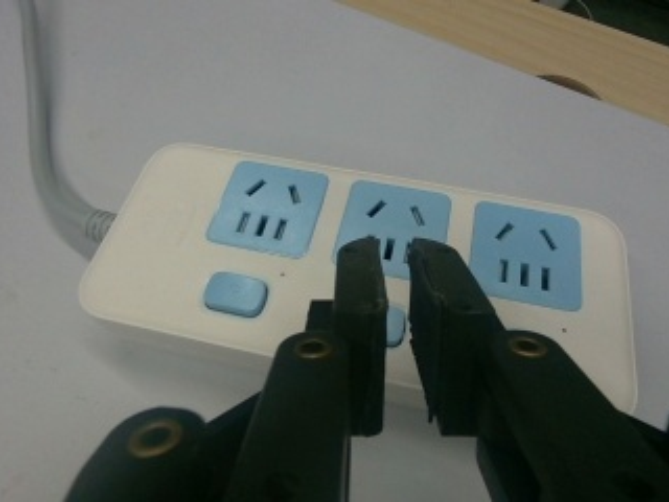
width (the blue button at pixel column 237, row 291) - 1.1 centimetres
